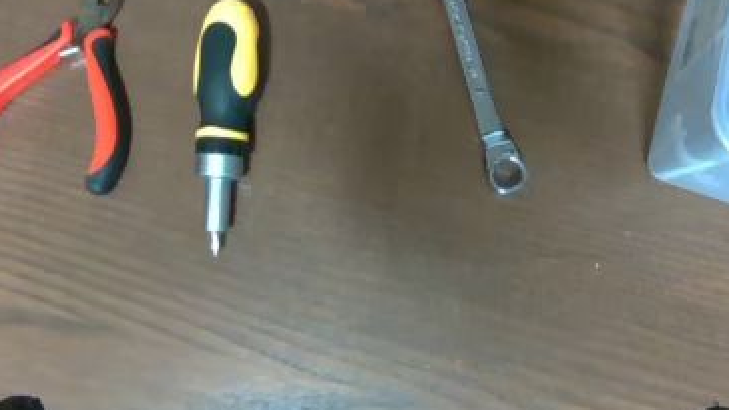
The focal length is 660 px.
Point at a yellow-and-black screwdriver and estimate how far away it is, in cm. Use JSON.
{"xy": [225, 79], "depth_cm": 30.0}
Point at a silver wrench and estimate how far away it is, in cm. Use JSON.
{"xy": [507, 167], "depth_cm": 31.6}
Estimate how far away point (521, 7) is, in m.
0.329
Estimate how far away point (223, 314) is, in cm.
31.0
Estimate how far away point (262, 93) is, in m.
0.326
